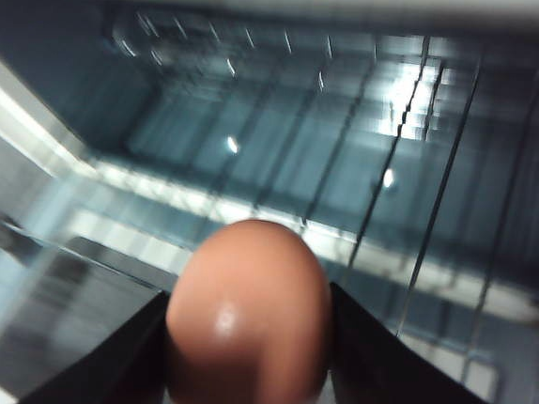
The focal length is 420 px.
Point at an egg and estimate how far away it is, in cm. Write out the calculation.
Position in the image: (248, 316)
Endpoints: (166, 323), (330, 323)
Apparent size = 330 − 166 = 164 px
Actual size ≈ 3.8 cm
Distance from the camera = focal length × actual size / apparent size = 420 × 3.8 / 164 = 9.7 cm
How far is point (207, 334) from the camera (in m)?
0.092
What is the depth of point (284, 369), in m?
0.090
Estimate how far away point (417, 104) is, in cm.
25.1
